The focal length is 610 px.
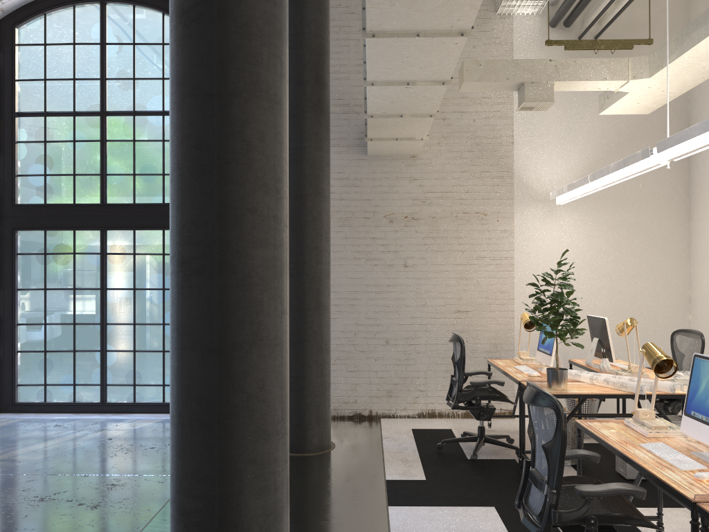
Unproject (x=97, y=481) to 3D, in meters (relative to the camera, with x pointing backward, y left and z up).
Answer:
(-4.86, 2.03, -1.63)

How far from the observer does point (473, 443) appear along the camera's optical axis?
19.5 ft

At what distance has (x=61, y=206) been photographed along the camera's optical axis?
7.37 meters

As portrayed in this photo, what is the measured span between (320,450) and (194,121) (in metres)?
3.87

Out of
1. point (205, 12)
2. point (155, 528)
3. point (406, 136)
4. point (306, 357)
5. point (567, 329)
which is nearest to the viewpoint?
point (205, 12)

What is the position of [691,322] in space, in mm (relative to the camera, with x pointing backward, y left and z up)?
(-6923, -3798, -529)

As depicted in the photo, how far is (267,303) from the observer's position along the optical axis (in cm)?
261

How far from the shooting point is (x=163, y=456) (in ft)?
18.2

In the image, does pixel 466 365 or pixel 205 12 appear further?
pixel 466 365

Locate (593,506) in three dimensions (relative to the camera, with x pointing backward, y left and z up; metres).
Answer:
(-3.04, -1.18, -1.14)

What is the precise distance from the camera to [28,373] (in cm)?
743

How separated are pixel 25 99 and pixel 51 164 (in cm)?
85

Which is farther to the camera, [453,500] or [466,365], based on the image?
[466,365]

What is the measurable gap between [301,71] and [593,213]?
3.67m

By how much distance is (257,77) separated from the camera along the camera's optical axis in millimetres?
2580

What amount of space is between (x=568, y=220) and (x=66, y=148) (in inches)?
237

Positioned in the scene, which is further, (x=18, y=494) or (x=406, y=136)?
(x=406, y=136)

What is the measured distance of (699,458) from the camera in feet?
9.73

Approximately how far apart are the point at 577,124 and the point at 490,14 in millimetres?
1603

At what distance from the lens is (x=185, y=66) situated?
2.57 meters

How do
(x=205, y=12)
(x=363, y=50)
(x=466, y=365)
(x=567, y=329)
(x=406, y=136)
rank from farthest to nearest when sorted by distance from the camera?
(x=466, y=365), (x=406, y=136), (x=567, y=329), (x=363, y=50), (x=205, y=12)

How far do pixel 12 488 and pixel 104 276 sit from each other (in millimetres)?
3167

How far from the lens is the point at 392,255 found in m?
7.02
